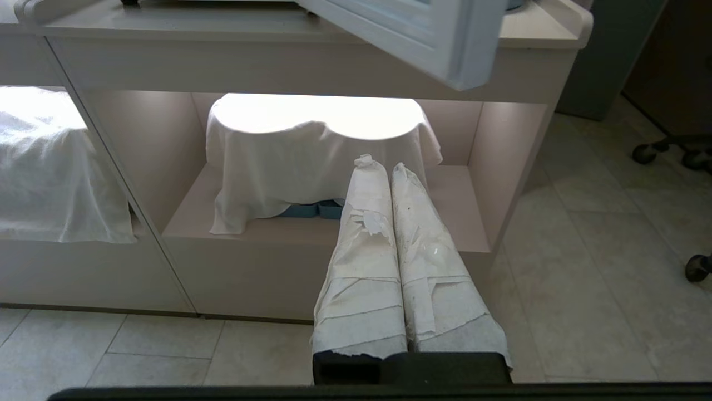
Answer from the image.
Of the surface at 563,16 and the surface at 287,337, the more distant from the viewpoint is the surface at 287,337.
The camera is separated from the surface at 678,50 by one hundred ninety centimetres.
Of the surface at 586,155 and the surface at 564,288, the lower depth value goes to the surface at 564,288.
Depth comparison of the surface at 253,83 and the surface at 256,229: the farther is the surface at 256,229.
